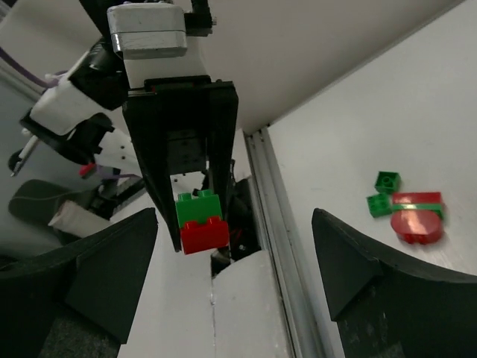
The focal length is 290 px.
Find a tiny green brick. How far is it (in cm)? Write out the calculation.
Position in the image: (388, 182)
Opposite edges: (376, 181), (399, 183)
Size in the image = √((399 − 376)² + (183 − 181)²) = 23 px
Actual size ≈ 3.6 cm
Distance from the camera = focal length × actual size ÷ size in the image = 290 × 3.6 ÷ 23 = 45.4 cm
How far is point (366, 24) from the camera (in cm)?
69.4
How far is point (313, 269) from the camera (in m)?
0.501
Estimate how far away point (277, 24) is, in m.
0.674
